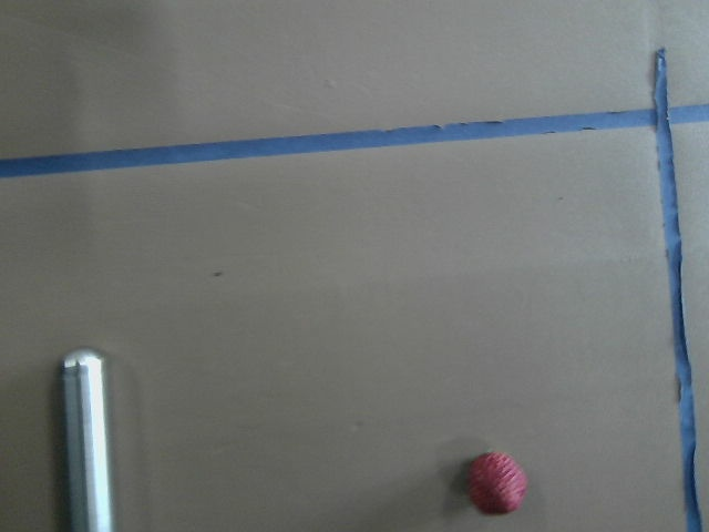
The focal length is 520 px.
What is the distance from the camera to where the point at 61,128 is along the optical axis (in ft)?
0.903

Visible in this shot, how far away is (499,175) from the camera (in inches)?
11.67

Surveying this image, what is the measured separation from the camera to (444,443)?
29.3 centimetres

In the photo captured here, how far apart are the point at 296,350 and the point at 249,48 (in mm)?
169

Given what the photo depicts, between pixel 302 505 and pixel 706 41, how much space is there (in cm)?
36.1

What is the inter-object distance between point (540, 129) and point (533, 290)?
0.308 ft

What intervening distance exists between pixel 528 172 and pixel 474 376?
0.122 m

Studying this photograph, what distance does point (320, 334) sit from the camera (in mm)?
287

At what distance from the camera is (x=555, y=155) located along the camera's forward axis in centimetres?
29.9

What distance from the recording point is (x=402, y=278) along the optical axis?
0.291m

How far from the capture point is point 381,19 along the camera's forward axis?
29.1 cm

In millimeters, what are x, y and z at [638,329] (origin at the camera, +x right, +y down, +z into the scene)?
(167, 36, 303)

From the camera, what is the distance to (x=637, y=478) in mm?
302

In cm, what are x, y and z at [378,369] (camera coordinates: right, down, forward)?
(1.3, 5.7, 29.0)

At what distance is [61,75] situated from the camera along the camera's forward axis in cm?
27.5

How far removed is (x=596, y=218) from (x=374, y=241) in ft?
0.430

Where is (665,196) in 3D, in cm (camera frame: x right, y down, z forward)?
(18.4, -4.3, 30.5)
